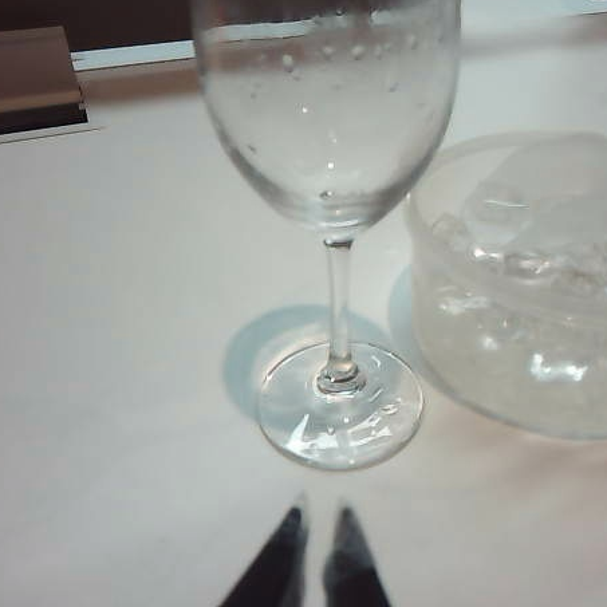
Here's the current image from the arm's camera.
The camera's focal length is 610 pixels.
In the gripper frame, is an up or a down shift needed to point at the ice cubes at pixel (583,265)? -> It's down in the gripper's frame.
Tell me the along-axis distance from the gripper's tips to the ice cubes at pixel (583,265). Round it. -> That'd be 0.22 m.
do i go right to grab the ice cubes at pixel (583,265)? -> Yes.
